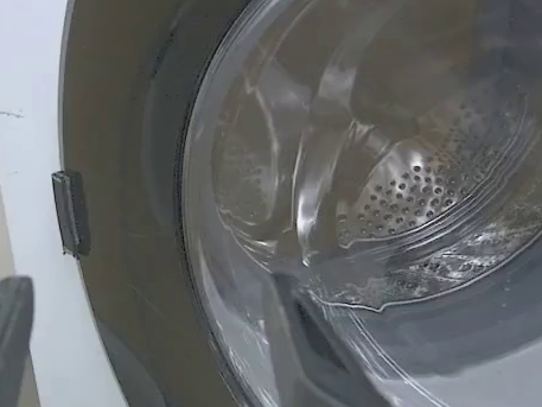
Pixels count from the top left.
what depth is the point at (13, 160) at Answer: 16 in.
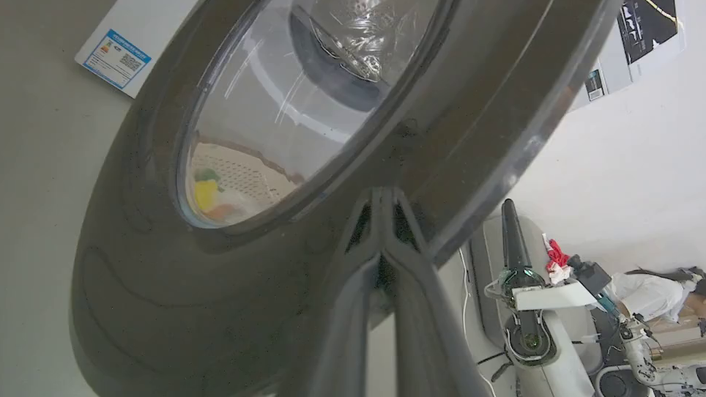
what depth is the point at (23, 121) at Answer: 21 in.
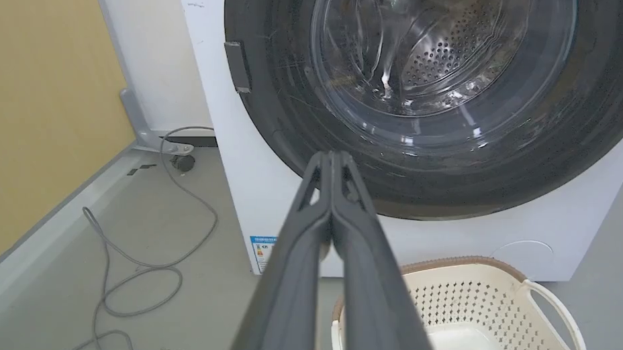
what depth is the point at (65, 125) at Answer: 34 in.
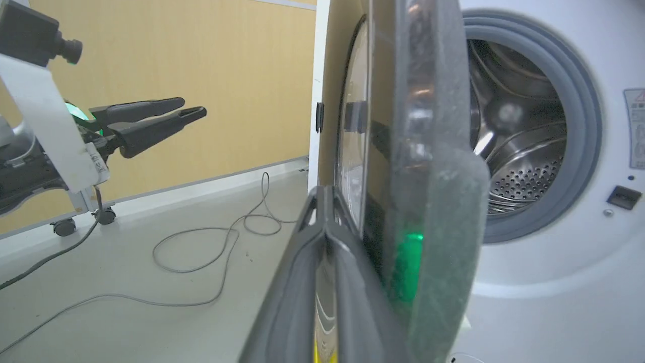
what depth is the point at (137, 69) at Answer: 30 in.
